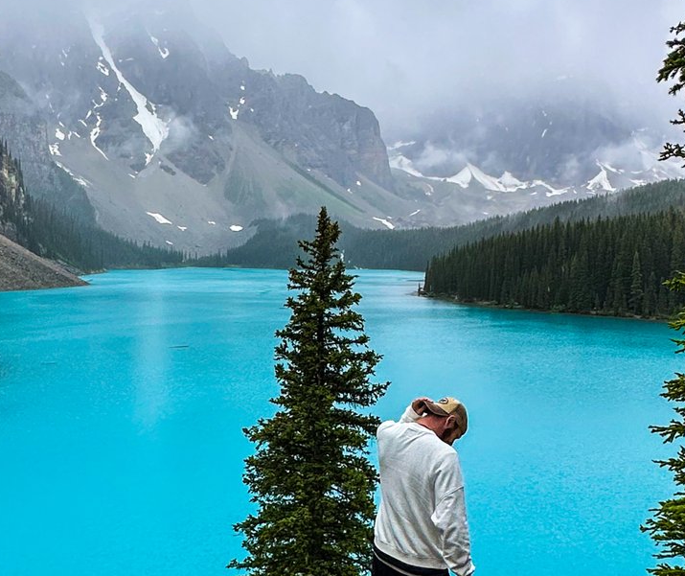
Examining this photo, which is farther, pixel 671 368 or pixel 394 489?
pixel 671 368

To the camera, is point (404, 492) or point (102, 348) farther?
point (102, 348)

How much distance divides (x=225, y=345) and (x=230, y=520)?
41758 millimetres

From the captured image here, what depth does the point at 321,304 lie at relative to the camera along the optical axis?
38.2 feet

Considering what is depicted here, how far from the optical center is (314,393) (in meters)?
11.3

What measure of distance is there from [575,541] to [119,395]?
32.4 m

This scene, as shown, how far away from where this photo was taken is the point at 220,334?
239 feet

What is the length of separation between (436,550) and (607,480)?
28351 millimetres

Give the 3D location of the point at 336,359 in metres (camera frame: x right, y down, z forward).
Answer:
(-0.15, 1.48, 11.70)

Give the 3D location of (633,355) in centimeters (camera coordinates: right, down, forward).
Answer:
(2974, 720, 6264)

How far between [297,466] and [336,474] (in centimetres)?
83

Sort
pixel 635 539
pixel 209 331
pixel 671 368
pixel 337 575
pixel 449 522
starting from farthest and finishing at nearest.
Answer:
1. pixel 209 331
2. pixel 671 368
3. pixel 635 539
4. pixel 337 575
5. pixel 449 522

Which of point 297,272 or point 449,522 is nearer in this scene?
point 449,522

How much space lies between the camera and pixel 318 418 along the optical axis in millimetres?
11188

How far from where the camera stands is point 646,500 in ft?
87.1

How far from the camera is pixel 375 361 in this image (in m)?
12.6

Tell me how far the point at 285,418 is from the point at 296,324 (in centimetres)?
190

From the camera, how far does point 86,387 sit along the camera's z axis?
4382 centimetres

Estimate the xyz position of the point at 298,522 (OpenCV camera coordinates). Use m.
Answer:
(-0.85, 4.44, 10.63)

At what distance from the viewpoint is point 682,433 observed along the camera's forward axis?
8.74 metres

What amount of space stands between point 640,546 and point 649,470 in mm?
8845

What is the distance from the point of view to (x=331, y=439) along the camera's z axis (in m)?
11.3

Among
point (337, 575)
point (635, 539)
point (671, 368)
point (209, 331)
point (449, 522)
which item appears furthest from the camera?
point (209, 331)
